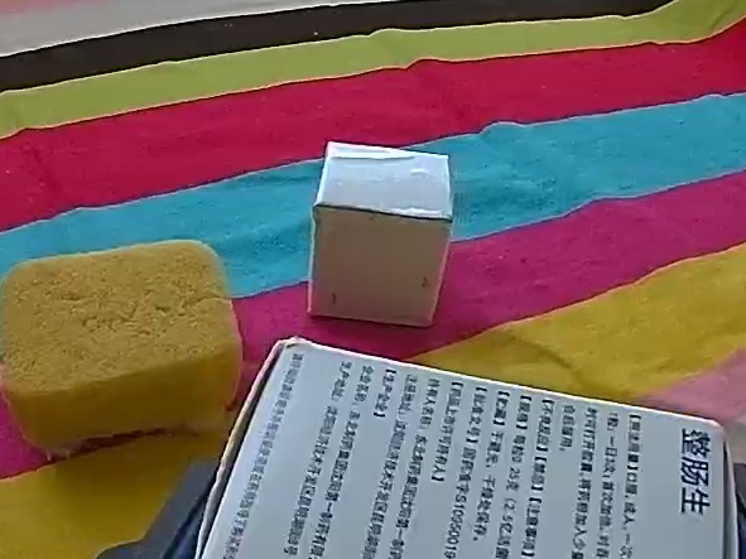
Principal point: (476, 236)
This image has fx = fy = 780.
where is the yellow sponge relative to the camera? answer as x, y, z in mm, using x right, y down, z forward. Answer: [-90, 21, 183]
